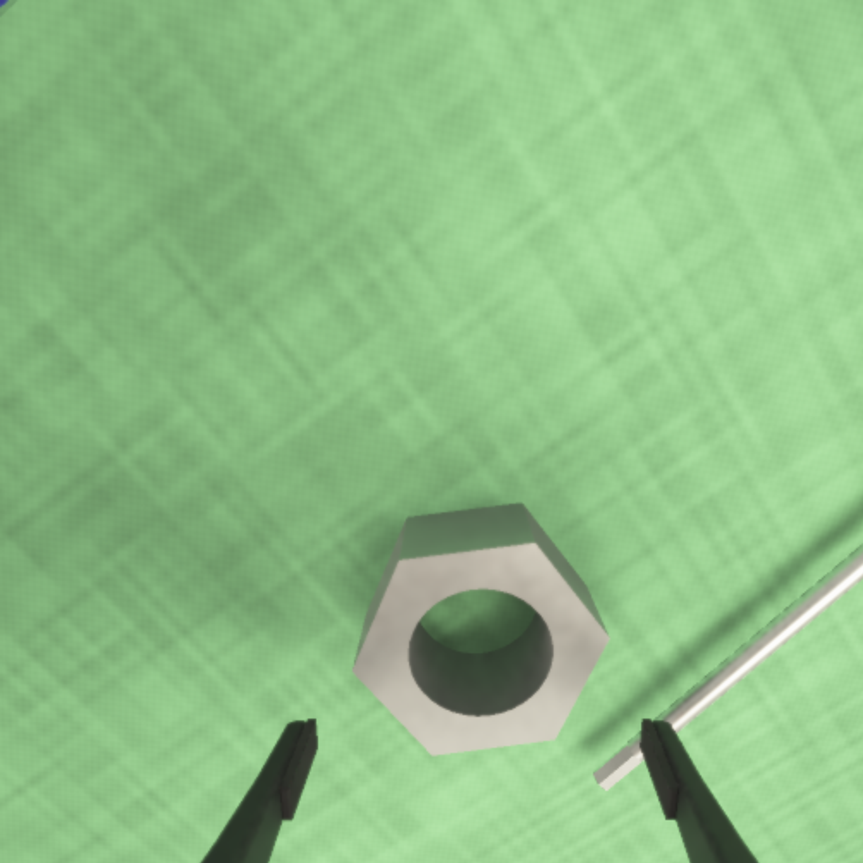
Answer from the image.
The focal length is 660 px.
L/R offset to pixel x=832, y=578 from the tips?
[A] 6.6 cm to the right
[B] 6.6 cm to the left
A

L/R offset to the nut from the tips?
0.3 cm to the right

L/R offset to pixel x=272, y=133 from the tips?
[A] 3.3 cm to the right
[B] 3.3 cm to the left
B

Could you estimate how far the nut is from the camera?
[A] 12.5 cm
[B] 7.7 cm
A

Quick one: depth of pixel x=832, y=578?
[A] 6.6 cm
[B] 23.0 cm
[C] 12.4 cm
C

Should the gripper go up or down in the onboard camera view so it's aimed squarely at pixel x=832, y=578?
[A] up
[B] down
A

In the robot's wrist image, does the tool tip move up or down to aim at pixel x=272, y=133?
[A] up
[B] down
A

